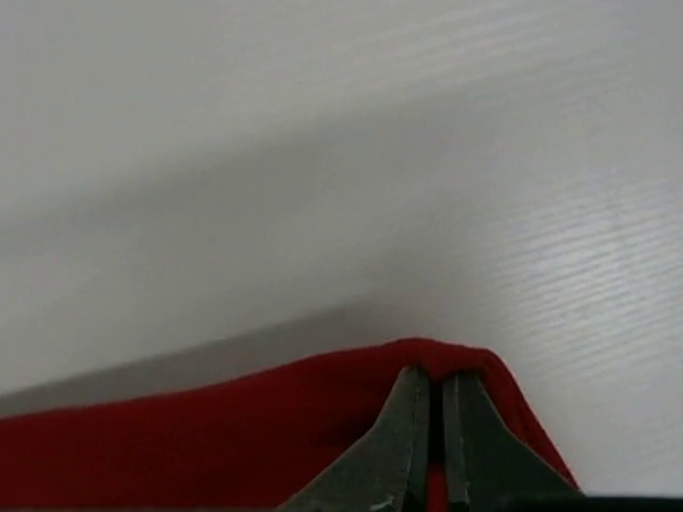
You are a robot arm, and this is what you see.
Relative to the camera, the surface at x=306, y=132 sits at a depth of 0.258 m.
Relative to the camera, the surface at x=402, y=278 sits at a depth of 0.252 m.
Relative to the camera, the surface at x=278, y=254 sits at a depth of 0.259 m.
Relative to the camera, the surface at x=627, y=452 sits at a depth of 0.239 m.
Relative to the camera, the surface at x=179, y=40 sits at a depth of 0.265 m.
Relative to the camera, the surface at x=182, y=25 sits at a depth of 0.265 m.
